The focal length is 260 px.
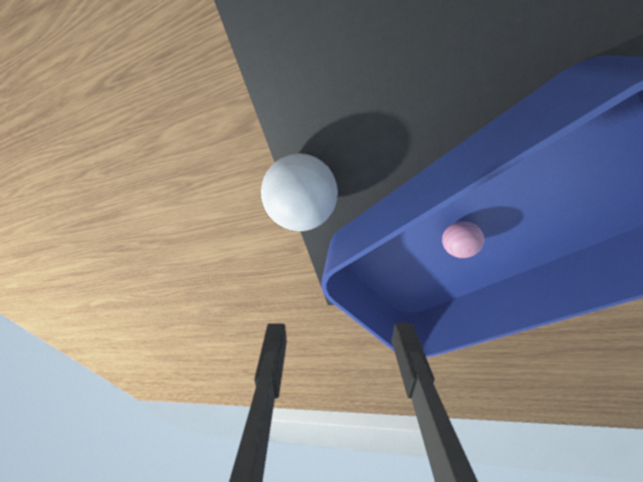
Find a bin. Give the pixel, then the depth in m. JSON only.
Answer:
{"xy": [524, 215], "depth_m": 0.238}

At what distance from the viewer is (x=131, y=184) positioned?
0.29 m

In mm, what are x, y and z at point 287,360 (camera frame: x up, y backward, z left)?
(-233, -495, 65)

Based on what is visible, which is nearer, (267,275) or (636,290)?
(636,290)

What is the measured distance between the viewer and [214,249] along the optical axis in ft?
1.11

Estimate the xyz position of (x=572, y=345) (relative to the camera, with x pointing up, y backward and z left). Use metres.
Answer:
(-0.140, -0.341, -0.335)

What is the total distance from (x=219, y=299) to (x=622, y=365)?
58.0 centimetres

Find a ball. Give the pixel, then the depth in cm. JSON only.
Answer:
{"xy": [299, 192], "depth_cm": 19.4}

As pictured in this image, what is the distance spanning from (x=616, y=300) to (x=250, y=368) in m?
0.56

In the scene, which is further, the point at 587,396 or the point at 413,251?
the point at 587,396

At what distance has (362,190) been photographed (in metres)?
0.25

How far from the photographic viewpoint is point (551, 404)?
1.435ft

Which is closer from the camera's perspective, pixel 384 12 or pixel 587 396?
pixel 384 12

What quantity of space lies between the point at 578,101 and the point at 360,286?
237 mm

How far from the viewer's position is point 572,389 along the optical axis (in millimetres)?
401

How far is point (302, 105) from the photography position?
214mm

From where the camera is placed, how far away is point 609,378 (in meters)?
0.37

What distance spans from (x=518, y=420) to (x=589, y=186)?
503 millimetres

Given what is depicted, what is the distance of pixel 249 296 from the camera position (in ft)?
1.27
